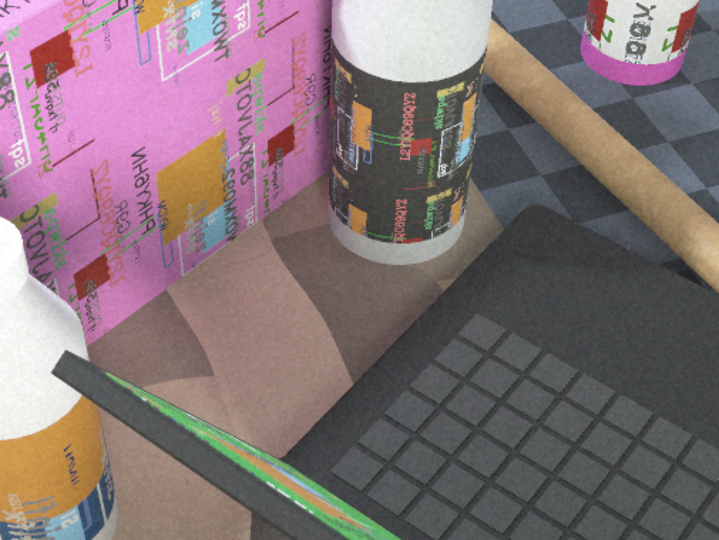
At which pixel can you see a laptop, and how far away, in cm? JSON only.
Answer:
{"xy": [620, 473], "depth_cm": 54.3}

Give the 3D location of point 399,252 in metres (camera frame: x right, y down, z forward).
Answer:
(0.019, -0.008, 0.631)

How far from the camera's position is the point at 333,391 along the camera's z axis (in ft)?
1.913

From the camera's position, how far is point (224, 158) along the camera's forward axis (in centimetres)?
60.2

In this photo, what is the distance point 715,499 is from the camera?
0.535m

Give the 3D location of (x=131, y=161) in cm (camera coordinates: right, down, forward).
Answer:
(-9.6, -4.6, 55.0)

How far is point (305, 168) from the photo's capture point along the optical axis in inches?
26.05

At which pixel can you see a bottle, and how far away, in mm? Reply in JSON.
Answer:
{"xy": [13, 405], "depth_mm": 432}

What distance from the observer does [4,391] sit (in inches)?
16.90

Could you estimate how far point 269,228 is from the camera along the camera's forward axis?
25.63 inches

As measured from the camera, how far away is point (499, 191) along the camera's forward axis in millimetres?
678

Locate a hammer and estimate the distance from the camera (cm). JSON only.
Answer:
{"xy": [618, 160], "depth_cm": 66.2}

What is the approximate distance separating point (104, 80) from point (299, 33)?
0.385 ft

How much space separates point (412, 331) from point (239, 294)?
0.088 m

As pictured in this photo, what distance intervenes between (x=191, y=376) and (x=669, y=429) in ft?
0.697

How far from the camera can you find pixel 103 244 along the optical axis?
564 millimetres
